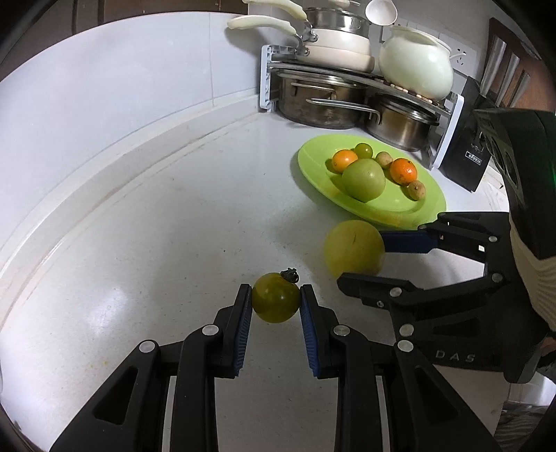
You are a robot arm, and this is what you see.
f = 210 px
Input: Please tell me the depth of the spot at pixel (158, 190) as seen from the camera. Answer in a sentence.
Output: The spot at pixel (158, 190) sits 243 millimeters from the camera.
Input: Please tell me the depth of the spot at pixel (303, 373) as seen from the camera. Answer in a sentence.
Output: The spot at pixel (303, 373) sits 124 millimeters from the camera.
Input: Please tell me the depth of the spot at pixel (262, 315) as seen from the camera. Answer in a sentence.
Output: The spot at pixel (262, 315) sits 108 millimeters from the camera.
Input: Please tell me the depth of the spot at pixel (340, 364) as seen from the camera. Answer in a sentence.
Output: The spot at pixel (340, 364) sits 60 millimeters from the camera.
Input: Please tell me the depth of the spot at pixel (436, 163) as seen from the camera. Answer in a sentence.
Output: The spot at pixel (436, 163) sits 305 millimeters from the camera.
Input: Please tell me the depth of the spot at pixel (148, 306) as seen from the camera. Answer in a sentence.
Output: The spot at pixel (148, 306) sits 147 millimeters from the camera.
